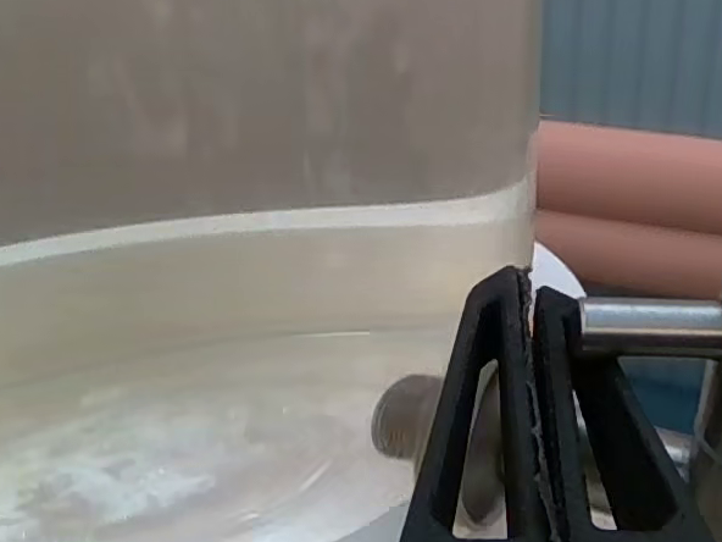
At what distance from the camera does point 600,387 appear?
Looks like 11.7 cm.

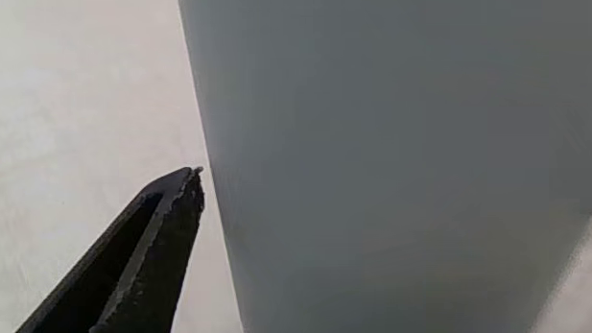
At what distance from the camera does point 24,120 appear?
Looks like 24.4 cm.

